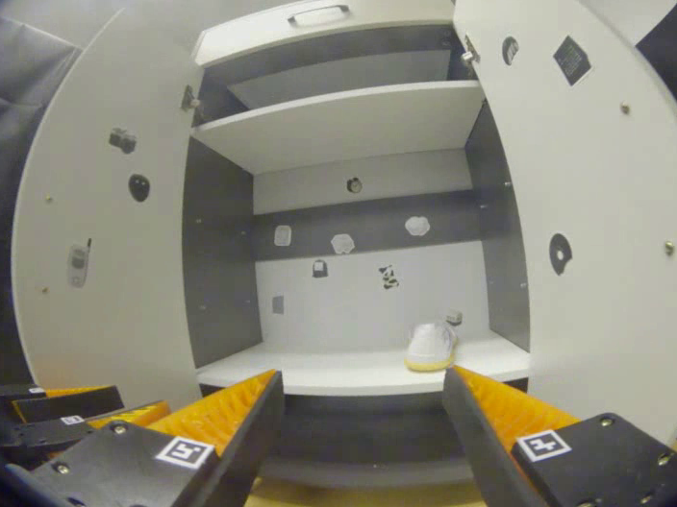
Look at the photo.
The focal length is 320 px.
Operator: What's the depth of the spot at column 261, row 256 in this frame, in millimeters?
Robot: It's 705 millimeters away.
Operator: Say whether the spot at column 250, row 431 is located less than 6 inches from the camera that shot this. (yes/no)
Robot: Yes.
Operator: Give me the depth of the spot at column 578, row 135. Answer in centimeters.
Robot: That's 16.9 centimeters.
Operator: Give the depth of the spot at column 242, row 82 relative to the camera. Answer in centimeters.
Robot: Its depth is about 53.6 centimeters.
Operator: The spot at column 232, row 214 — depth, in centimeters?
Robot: Roughly 60.9 centimeters.
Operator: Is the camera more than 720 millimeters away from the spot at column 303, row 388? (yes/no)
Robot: No.
